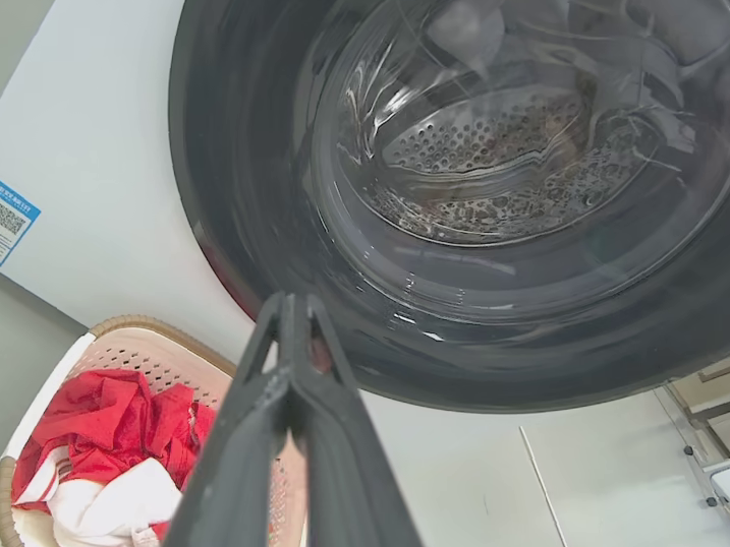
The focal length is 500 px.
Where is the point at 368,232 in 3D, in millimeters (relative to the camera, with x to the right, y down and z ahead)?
(2, -35, 432)

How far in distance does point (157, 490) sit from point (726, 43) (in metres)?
0.528

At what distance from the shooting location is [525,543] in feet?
3.916

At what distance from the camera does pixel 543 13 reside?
345 mm

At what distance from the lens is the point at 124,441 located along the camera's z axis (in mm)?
429

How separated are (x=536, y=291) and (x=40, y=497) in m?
0.466

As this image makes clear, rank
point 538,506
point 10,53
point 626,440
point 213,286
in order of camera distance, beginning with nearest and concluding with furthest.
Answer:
1. point 213,286
2. point 10,53
3. point 538,506
4. point 626,440

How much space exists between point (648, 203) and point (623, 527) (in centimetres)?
175.7

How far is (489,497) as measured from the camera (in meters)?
1.161

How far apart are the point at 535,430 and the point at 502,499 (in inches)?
16.60

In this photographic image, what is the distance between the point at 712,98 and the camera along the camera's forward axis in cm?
35.2

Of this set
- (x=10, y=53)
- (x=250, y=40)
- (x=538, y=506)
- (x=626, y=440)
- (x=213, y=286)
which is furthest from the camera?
(x=626, y=440)

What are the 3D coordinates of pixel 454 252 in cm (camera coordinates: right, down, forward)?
(7.9, -1.8, 46.9)

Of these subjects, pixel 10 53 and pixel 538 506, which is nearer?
pixel 10 53

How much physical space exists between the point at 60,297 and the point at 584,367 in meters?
0.517

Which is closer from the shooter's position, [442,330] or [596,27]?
[596,27]

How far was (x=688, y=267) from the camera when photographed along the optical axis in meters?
0.417

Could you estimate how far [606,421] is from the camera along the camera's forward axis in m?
2.261

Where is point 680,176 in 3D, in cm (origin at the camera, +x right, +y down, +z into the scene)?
(22.5, -7.0, 39.4)

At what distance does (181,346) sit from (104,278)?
10.3cm

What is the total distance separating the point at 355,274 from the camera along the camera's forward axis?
0.437m

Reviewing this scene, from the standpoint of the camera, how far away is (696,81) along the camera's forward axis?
350mm

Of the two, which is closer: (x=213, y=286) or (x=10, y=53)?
(x=213, y=286)
